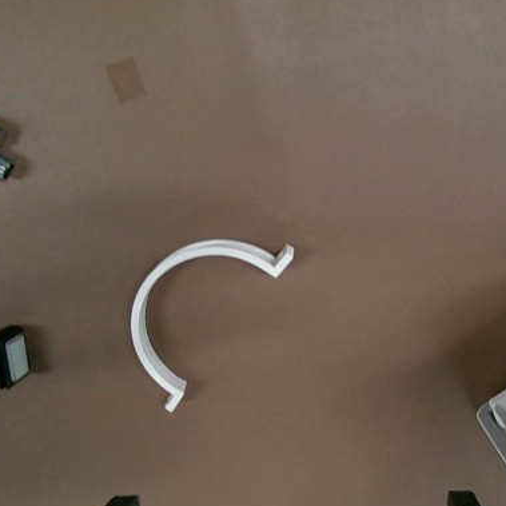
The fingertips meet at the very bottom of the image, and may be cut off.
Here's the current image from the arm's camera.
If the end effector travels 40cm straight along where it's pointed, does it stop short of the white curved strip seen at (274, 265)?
no
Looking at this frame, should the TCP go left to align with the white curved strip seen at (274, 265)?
yes
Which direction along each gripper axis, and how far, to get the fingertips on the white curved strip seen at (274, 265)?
4.0cm to the left; 7.4cm up; 30.6cm forward
